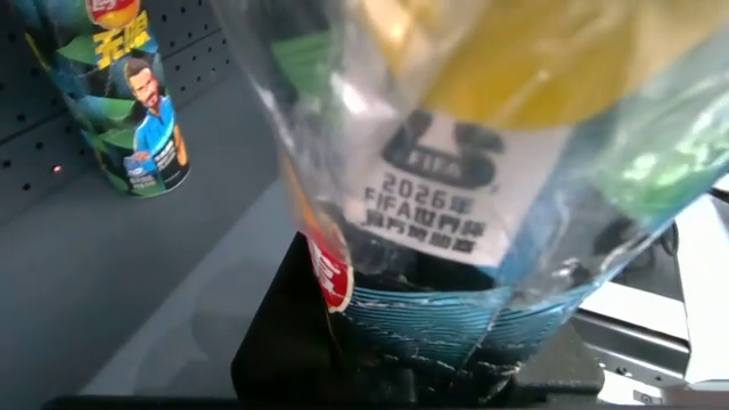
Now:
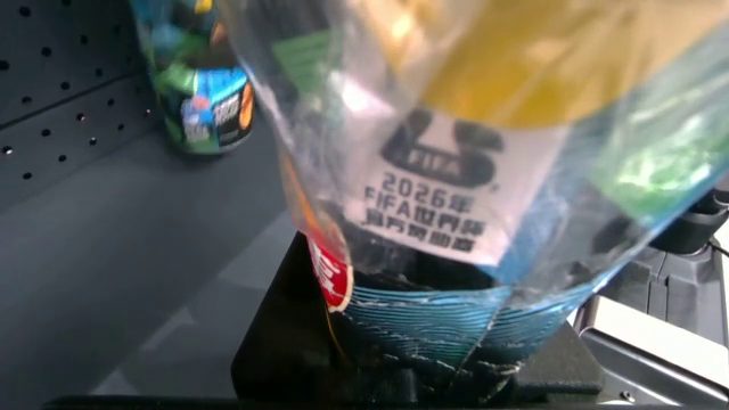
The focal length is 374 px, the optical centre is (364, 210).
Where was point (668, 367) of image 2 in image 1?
[634, 329]
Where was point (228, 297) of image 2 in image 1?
[177, 324]
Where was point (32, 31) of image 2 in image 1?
out of view
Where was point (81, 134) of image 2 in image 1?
[13, 180]
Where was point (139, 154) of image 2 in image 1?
[78, 194]
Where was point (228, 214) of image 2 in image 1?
[174, 242]
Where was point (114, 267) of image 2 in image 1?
[56, 310]
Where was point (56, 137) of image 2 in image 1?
out of view
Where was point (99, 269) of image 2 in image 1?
[40, 315]
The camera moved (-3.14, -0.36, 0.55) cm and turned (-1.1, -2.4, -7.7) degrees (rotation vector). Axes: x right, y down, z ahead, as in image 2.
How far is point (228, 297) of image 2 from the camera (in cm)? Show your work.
Match in image 1: (177, 324)
Lens distortion: small
Without the rotation = (177, 324) rotated by (1.1, 2.4, 7.7) degrees = (184, 290)
Shift in x = 184 − 228 = -44 px
Pixels from centre = 184 − 364 = -180 px
Depth = (focal length × move right − pixels from centre × move ahead) / shift = (374 × (-3.14) − (-180) × 0.55) / (-44) = (-1174.36 − (-99)) / (-44) = -1075.36 / (-44) = 24.4 cm
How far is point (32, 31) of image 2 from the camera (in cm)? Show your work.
Match in image 1: out of view, so can't triangulate
Depth by eye ≈ 22.9 cm
